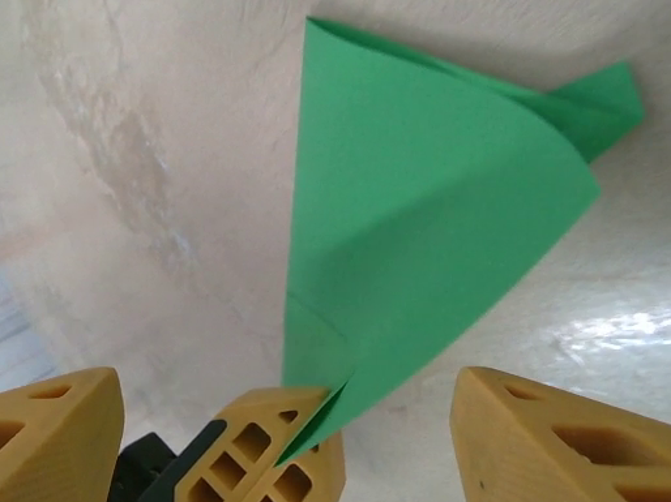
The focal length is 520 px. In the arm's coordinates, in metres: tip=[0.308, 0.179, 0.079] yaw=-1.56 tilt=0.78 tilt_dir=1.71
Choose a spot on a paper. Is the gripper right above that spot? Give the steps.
Paper: pixel (418, 210)
Where the gripper would land: (468, 239)
Error right in the picture ≈ -0.015 m
Error up in the picture ≈ 0.003 m
Picture right, in the arm's axes = (cos(yaw), sin(yaw)) = (cos(-1.56), sin(-1.56)) = (0.011, -1.000)
Picture up, in the arm's axes = (-sin(yaw), cos(yaw)) = (1.000, 0.011)
Move = error right × picture right + error up × picture up = -0.015 × (0.011, -1.000) + 0.003 × (1.000, 0.011) = (0.003, 0.015) m
Goal = tip + move = (0.308, 0.179) + (0.003, 0.015) = (0.311, 0.194) m
Distance to move = √(0.003² + 0.015²) = 0.015 m
Lined up (within 0.02 m)? 0.015 < 0.02, so yes
